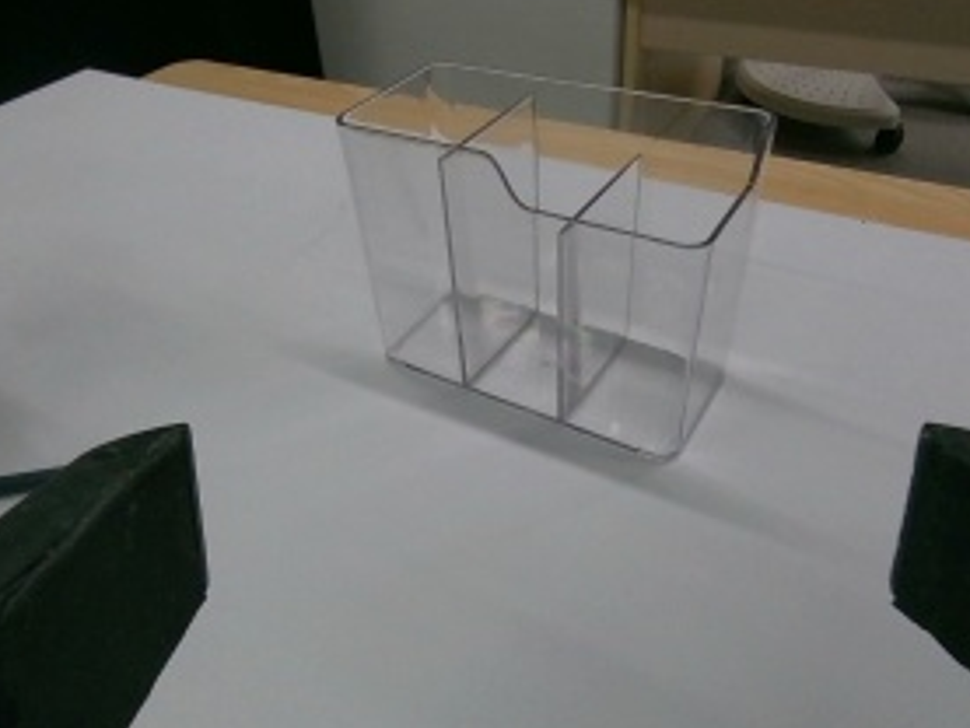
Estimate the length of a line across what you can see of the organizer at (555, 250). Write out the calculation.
True size ≈ 11.4 cm
Edges: (501, 400), (564, 80)
Size in pixels = sqrt((564 - 501)^2 + (400 - 80)^2) = 326 px
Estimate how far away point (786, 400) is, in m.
0.28
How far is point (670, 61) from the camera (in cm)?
152.1
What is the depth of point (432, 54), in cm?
158.0
